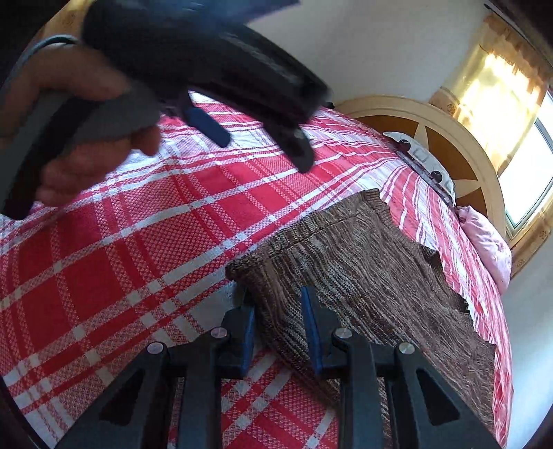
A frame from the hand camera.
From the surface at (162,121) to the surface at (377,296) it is 29.3 centimeters.
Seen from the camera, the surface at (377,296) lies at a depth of 15.0 centimeters.
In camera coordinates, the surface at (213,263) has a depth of 12.6 centimeters.
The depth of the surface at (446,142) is 106.5 centimeters.
